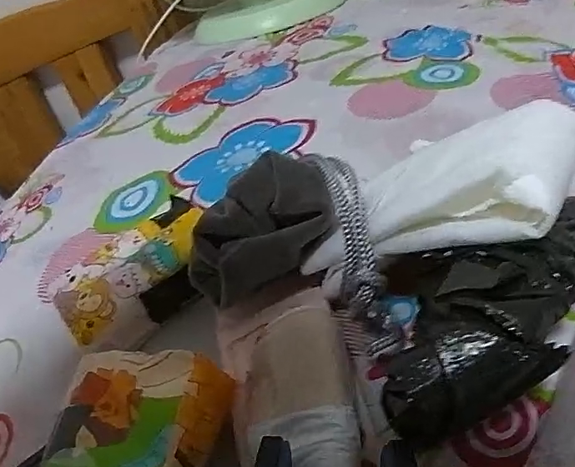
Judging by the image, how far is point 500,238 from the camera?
11.8 centimetres

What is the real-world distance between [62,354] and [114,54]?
2.108 feet

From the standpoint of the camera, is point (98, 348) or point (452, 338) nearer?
point (452, 338)

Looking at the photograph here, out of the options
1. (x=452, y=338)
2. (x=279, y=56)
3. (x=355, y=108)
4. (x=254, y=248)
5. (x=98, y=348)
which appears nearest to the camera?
(x=452, y=338)

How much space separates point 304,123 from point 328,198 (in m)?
0.161

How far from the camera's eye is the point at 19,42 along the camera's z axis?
0.711 metres

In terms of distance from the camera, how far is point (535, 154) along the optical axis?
4.72 inches

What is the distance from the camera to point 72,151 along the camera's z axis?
40.4cm

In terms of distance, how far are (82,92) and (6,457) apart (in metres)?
0.704

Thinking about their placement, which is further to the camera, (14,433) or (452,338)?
(14,433)

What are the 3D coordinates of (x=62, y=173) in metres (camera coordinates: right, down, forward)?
(-0.175, -0.052, 0.374)

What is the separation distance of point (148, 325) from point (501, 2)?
429 millimetres

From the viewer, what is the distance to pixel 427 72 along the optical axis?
321 mm

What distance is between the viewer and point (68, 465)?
4.90 inches

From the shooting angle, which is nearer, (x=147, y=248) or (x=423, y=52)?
(x=147, y=248)

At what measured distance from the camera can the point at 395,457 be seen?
4.04 inches

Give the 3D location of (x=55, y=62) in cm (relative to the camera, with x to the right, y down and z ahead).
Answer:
(-36.9, -28.6, 73.5)

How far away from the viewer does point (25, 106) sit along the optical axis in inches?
31.38

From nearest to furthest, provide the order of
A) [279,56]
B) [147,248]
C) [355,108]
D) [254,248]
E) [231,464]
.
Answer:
[231,464] < [254,248] < [147,248] < [355,108] < [279,56]

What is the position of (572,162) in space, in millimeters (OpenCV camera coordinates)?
(79, -23, 129)

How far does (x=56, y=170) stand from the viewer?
1.261ft

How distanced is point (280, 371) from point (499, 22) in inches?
14.61

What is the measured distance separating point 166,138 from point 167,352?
0.235 metres
